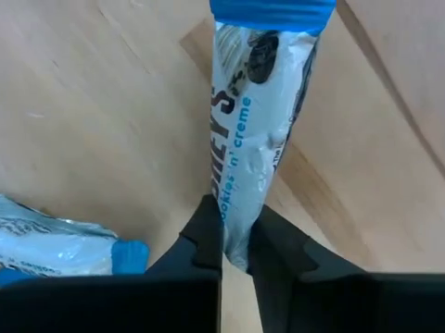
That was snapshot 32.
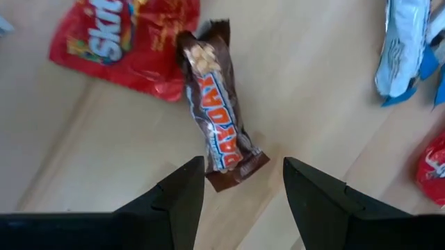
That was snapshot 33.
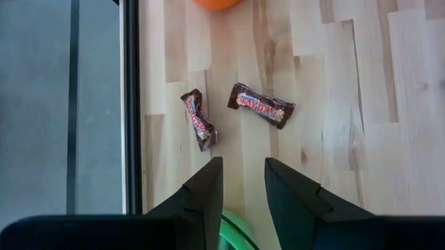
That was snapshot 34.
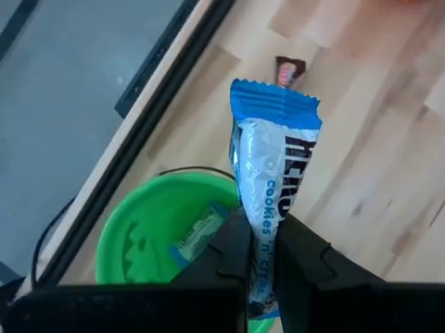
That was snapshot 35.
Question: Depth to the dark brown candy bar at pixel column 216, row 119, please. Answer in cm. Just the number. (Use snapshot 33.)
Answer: 11.9

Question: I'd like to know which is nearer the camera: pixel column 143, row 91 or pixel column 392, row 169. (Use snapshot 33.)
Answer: pixel column 143, row 91

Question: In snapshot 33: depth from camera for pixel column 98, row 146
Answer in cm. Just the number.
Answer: 13.3

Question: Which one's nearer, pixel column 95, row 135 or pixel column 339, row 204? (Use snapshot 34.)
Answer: pixel column 339, row 204

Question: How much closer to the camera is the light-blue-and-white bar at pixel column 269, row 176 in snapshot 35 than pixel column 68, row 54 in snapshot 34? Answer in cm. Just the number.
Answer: 148.6

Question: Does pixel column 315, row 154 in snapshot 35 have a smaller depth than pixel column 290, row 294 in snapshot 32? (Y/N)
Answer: N

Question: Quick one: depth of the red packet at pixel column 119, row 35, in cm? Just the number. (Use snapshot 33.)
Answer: 10.9

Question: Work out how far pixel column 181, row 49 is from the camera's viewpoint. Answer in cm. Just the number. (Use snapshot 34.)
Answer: 40.3

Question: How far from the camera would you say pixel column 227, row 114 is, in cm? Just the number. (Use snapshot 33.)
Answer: 11.8

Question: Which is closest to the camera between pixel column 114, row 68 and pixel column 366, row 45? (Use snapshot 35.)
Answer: pixel column 366, row 45

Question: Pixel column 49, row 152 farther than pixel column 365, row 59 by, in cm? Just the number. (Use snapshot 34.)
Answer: 125.1

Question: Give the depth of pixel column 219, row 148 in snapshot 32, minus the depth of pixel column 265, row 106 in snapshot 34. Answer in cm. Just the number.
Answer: -24.9

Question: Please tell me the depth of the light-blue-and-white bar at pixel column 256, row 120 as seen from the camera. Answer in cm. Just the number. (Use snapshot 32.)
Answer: 7.3

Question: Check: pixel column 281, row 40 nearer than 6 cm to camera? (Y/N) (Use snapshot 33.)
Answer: N

